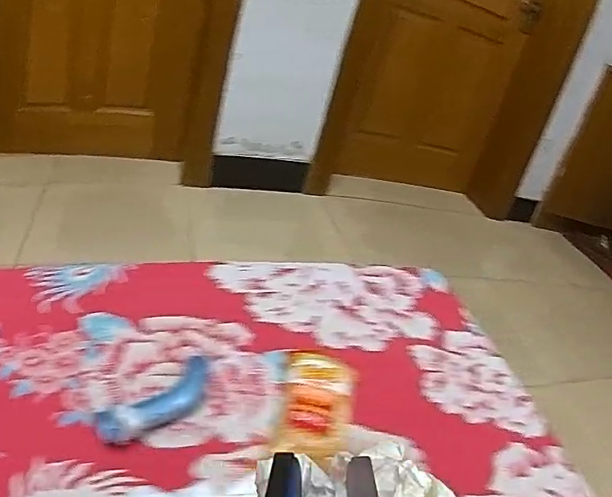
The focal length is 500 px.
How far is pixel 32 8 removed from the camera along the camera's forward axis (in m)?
1.43

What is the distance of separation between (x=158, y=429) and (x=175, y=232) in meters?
1.26

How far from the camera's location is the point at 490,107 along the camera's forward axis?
6.842 feet

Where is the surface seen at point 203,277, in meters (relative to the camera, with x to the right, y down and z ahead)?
(-0.080, 0.021, 0.380)

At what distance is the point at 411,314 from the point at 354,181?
1.72m

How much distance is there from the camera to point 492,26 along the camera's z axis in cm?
185.3

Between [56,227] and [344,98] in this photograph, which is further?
[344,98]

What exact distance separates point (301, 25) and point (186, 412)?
1.50m

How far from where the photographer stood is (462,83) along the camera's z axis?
1988mm

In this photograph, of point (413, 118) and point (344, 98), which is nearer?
point (344, 98)

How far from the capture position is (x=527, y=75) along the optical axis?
6.352 feet

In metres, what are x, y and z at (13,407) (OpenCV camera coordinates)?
(-0.171, 0.083, 0.240)

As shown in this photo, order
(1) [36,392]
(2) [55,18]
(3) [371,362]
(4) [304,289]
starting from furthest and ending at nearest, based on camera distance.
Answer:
1. (2) [55,18]
2. (4) [304,289]
3. (3) [371,362]
4. (1) [36,392]

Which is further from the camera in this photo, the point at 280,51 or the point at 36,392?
the point at 280,51

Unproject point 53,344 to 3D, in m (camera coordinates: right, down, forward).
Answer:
(-0.165, 0.056, 0.289)

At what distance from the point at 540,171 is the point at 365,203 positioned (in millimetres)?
881

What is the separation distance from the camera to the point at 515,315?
151.4cm

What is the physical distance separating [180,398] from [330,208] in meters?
1.58

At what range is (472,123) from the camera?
83.31 inches

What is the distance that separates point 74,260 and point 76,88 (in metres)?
0.78

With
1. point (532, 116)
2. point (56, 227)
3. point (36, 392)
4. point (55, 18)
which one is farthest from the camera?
point (532, 116)

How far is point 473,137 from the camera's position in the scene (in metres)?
2.17

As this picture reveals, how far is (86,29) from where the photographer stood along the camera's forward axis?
1.53 metres
